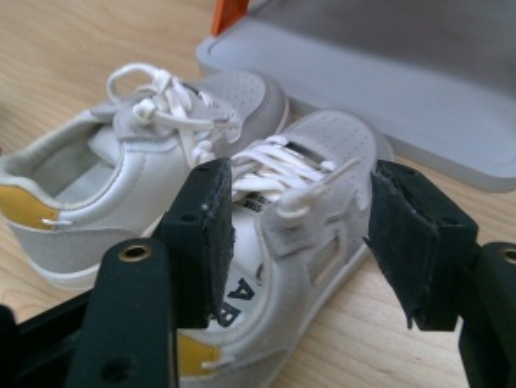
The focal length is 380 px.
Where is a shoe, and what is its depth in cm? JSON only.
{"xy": [185, 123], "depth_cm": 17.0}
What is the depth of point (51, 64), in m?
0.327
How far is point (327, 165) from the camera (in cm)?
16.2
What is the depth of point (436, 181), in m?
0.209
